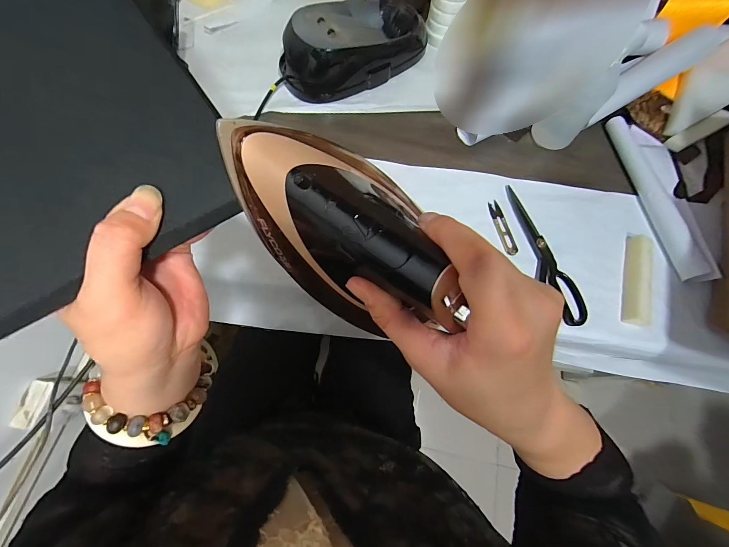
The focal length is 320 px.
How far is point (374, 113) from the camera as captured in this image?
632 mm

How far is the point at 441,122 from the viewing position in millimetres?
623

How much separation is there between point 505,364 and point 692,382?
60.0 cm

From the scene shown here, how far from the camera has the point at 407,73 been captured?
66.5 centimetres

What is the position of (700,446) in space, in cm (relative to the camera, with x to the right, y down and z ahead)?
(101.2, 52.2, 97.7)

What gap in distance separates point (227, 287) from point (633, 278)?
0.655 meters

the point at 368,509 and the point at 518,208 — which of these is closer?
the point at 368,509

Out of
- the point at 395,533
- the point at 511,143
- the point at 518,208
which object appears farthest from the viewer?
the point at 511,143

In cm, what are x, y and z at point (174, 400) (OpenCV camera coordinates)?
(-13.9, 9.3, 23.7)

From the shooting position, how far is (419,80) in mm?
661

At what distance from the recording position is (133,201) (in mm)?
159

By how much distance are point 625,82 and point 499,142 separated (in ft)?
0.932

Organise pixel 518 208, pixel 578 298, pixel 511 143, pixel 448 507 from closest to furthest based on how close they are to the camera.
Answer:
pixel 448 507, pixel 578 298, pixel 518 208, pixel 511 143

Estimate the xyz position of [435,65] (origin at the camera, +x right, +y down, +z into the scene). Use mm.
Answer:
(147, -431, 672)

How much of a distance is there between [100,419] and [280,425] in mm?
227

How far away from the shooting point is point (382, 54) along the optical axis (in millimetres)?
658

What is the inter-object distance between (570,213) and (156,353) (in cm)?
70.3

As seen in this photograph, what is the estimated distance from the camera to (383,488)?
0.896 feet

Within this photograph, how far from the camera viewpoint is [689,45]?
2.046 feet

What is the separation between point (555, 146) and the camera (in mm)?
603

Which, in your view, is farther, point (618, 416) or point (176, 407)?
point (618, 416)

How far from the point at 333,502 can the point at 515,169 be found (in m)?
0.584

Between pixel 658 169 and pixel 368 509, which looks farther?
pixel 658 169
